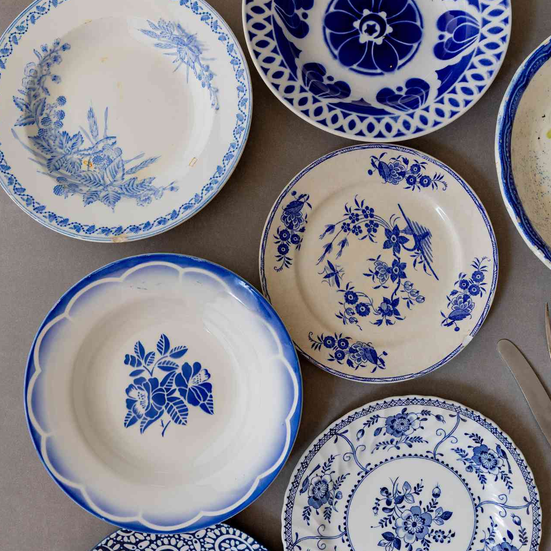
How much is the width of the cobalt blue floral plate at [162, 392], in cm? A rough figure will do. 24
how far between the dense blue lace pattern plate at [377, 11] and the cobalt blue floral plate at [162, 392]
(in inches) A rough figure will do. 15
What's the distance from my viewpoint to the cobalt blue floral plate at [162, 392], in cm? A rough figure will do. 55
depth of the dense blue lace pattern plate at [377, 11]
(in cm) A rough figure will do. 56
